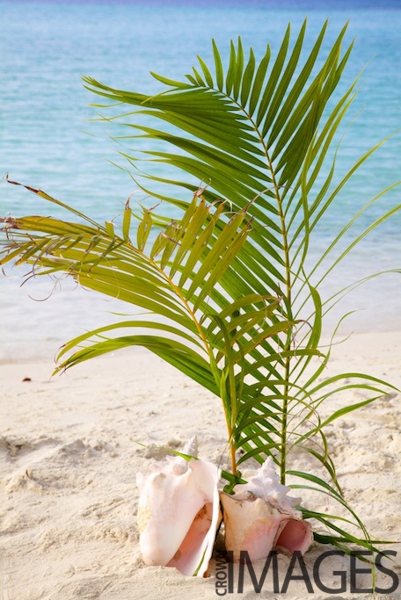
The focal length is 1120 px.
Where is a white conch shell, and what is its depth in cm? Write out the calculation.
Position in the image: (179, 514)
Edges: (176, 567), (190, 440)
Apparent span = √((190 − 176)² + (567 − 440)²) = 128 px
Physical span ≈ 19.5 cm
Distance from the camera = focal length × physical span / apparent span = 1120 × 19.5 / 128 = 170.6 cm
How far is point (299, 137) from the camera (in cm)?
175.8
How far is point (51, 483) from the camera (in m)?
2.118
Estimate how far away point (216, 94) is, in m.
1.796
